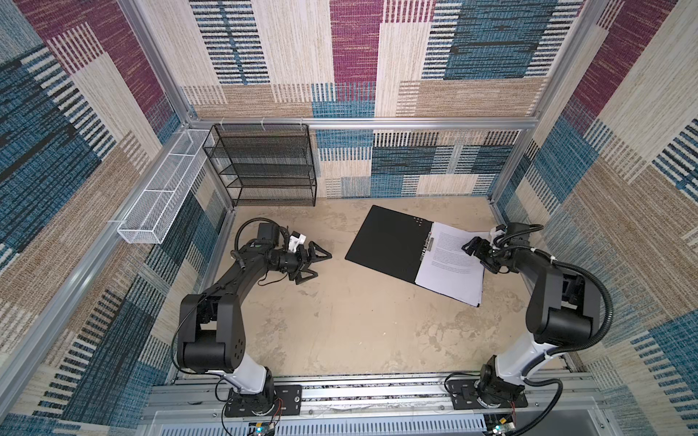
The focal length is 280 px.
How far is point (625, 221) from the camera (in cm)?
66.7
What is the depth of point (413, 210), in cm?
119.7
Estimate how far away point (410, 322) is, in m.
0.886
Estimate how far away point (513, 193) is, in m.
1.136
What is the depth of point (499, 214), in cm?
123.7
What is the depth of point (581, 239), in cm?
80.1
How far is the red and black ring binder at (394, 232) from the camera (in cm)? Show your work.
Physical size ~ 28.6 cm
Edges: (361, 221), (428, 242)
Size in pixels = sqrt((428 - 361)**2 + (242 - 221)**2) = 70 px
Depth = focal length * physical size / size in pixels = 280 * 28.6 / 70 = 114.4 cm
